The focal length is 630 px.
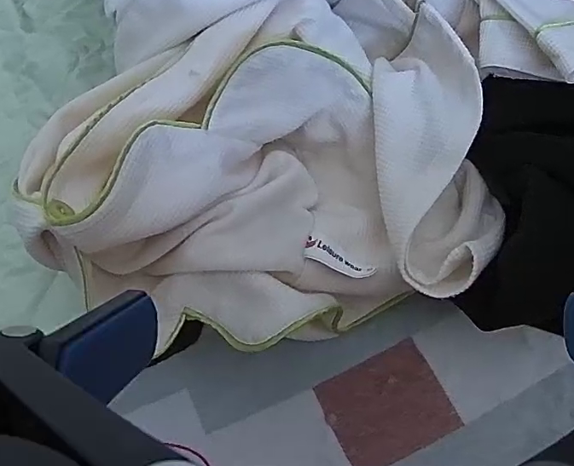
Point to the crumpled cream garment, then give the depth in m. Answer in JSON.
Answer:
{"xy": [267, 146], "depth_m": 0.367}

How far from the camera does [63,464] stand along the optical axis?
0.06 metres

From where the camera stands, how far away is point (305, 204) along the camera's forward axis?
0.34 meters

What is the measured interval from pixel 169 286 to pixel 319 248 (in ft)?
0.28

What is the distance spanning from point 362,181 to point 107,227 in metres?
0.14

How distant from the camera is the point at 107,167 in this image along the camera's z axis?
1.081 ft

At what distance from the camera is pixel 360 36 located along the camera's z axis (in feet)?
1.30

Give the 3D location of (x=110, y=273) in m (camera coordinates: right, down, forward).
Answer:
(-0.092, 0.022, 0.324)

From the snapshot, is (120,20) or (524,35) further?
(120,20)

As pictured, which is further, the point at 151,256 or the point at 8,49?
the point at 8,49

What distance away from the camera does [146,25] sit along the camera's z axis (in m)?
0.40

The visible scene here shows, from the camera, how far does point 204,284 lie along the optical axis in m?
0.34

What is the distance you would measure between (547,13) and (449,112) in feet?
0.27

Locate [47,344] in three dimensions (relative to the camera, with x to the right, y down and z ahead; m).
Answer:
(-0.039, 0.019, 0.098)

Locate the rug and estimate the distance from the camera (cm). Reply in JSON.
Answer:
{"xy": [378, 402], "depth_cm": 35.6}

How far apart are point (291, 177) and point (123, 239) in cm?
10.1

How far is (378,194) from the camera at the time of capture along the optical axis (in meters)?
0.34

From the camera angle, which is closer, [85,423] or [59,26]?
[85,423]

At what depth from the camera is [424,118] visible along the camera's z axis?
334 mm
